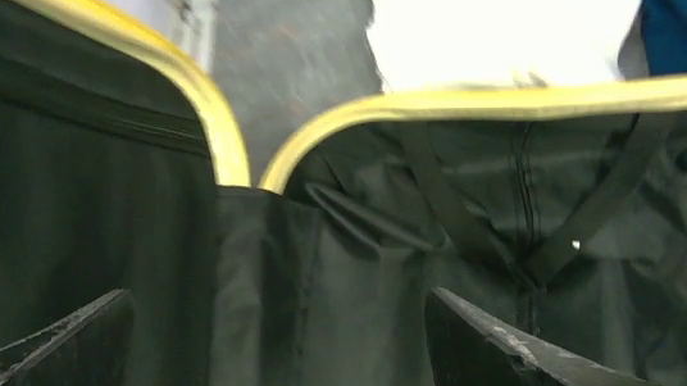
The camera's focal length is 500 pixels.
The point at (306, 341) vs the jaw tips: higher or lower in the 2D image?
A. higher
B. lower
B. lower
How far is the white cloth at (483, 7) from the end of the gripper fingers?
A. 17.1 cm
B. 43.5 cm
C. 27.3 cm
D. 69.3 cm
B. 43.5 cm
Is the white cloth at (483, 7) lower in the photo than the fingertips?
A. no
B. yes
A. no
